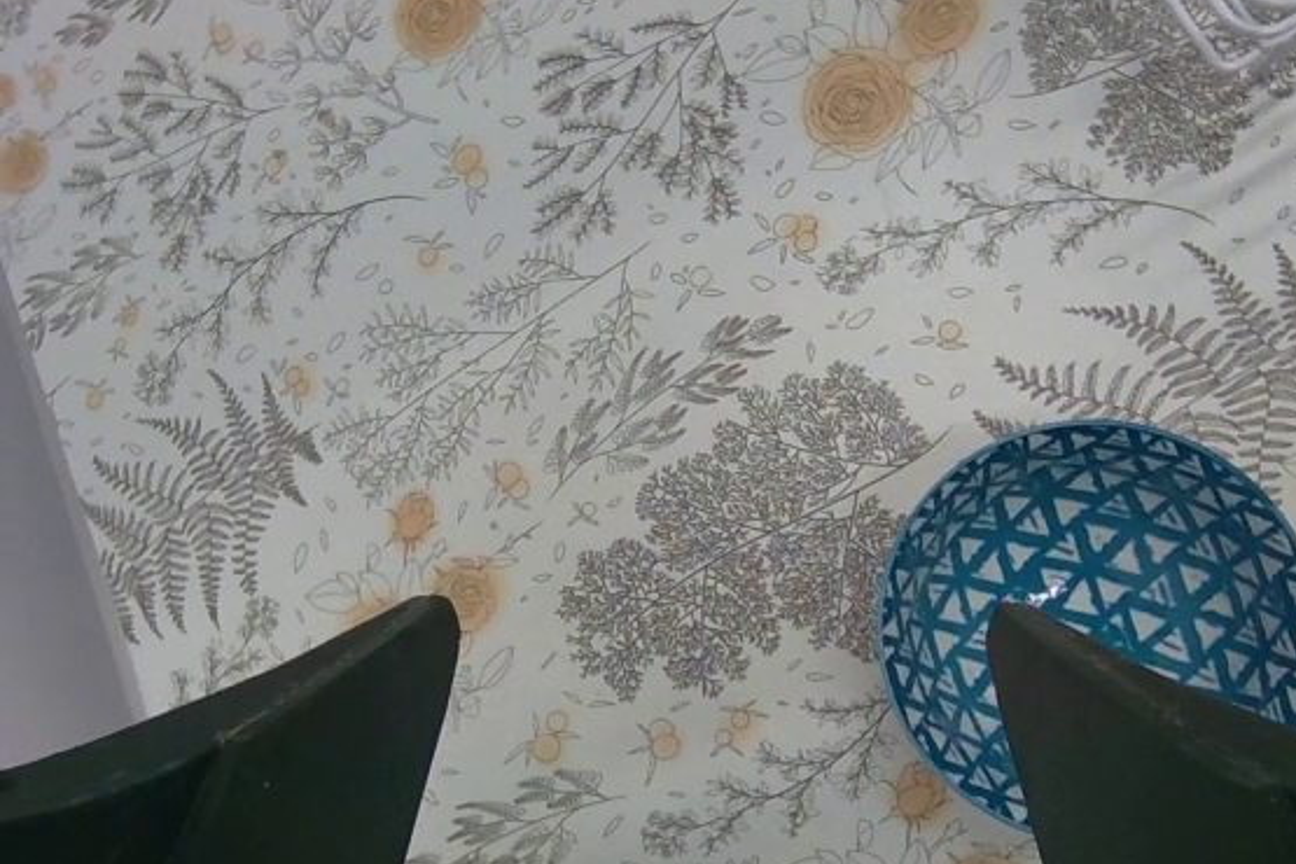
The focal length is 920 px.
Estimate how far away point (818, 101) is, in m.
0.338
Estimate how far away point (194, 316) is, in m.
0.400
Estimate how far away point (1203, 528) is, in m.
0.271
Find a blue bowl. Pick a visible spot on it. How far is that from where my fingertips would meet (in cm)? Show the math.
Where the fingertips would meet: pixel (720, 619), depth ≈ 14.9 cm
Blue bowl: pixel (1124, 528), depth ≈ 29.0 cm
Forward = object depth - fingertip depth = 29.0 - 14.9 = 14.1 cm
Right of the fingertips ≈ 12.7 cm
Down from the fingertips ≈ -1.1 cm
Total distance = √(forward² + right² + down²) = √(14.1² + 12.7² + (-1.1)²) = 19.0 cm
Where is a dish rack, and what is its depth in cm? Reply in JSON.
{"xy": [1264, 22], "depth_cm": 30.4}
